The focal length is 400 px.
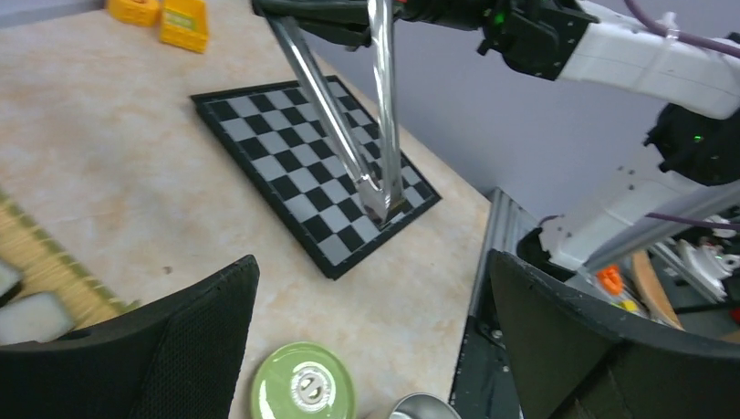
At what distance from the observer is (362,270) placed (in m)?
0.555

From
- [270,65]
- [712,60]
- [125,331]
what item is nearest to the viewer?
[125,331]

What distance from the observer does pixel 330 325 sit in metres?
0.479

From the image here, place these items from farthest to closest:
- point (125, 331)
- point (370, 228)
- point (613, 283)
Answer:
point (613, 283), point (370, 228), point (125, 331)

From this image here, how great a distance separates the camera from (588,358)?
0.266 feet

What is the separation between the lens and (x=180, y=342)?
0.089 m

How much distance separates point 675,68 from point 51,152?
0.614 metres

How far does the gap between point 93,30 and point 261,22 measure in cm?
31.4

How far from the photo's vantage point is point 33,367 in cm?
5.1

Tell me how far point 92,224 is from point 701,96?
1.977ft

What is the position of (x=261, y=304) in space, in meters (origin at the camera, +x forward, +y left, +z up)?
(0.445, 0.122, -0.107)

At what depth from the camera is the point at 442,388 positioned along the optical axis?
51.5 cm

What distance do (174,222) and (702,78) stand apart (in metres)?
0.546

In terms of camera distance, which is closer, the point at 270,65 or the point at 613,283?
the point at 270,65

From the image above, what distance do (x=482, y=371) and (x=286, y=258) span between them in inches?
12.75

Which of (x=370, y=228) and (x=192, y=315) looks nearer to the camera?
(x=192, y=315)

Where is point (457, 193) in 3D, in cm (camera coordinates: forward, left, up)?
(80.9, -18.0, 3.2)

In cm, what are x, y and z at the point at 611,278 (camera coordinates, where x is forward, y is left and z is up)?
(94.7, -59.2, -17.0)

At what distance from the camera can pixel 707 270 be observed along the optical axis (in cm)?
126.4

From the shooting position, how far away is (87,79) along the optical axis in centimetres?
48.6

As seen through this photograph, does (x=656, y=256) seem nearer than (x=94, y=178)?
No

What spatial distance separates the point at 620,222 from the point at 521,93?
38.2cm

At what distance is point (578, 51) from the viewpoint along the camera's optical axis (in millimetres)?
331
